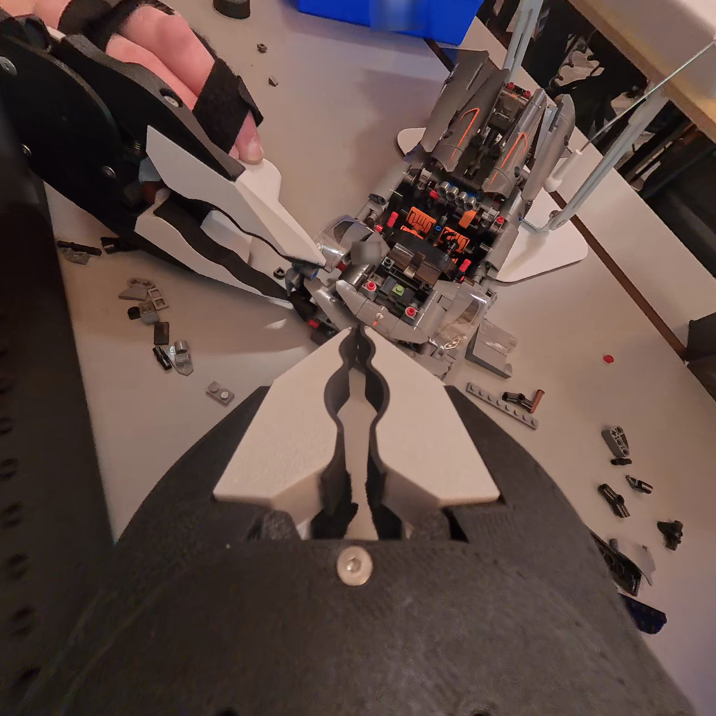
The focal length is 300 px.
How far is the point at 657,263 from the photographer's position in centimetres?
38.0

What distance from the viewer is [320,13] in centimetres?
41.4

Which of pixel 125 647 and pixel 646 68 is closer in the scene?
pixel 125 647

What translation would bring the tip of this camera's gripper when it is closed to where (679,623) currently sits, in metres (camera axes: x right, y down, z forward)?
(0.222, 0.198, 0.055)

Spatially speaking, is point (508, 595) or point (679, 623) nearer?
point (508, 595)

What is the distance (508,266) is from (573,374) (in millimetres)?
122

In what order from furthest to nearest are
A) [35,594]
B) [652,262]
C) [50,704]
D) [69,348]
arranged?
[652,262] > [69,348] > [35,594] > [50,704]

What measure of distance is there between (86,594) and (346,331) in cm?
16.5

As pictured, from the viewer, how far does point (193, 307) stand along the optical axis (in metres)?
0.214

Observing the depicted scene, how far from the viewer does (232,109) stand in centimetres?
15.3

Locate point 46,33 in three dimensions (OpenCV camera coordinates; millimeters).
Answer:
(-129, -134, 124)

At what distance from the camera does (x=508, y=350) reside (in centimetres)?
25.8

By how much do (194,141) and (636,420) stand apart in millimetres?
385

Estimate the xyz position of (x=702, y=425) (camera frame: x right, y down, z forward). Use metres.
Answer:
(0.330, 0.065, 0.288)

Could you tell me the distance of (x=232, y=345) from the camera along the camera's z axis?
8.26 inches

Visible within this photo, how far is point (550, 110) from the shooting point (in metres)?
0.248

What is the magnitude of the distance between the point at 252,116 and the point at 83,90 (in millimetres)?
74

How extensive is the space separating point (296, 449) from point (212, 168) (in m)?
0.147

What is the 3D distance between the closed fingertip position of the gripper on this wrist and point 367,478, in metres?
0.093

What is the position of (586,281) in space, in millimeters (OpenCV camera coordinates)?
(252, -85, 331)

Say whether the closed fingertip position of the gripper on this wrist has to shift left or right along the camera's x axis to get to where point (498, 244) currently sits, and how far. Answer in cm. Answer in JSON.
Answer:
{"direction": "right", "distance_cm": 11.2}

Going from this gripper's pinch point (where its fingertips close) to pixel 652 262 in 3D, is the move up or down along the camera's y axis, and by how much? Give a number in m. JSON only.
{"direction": "up", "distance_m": 0.105}

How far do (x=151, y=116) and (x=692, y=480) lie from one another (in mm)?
453

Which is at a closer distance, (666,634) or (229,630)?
(229,630)

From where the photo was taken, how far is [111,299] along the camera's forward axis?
20.2 centimetres

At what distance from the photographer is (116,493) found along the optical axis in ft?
0.532

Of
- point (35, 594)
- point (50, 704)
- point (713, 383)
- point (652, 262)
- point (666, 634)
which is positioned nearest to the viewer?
point (50, 704)
